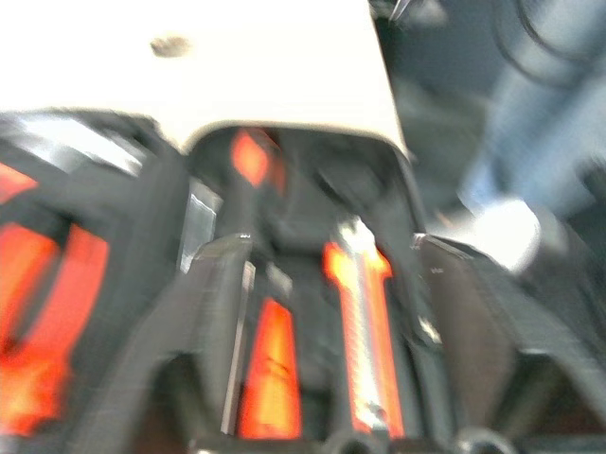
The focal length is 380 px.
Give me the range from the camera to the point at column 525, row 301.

roughly 67 mm

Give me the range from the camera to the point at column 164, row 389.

roughly 63 mm

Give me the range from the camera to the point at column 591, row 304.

roughly 306 mm

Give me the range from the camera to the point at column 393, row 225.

roughly 211 mm

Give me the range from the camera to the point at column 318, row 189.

roughly 222 mm

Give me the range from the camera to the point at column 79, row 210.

roughly 200 mm

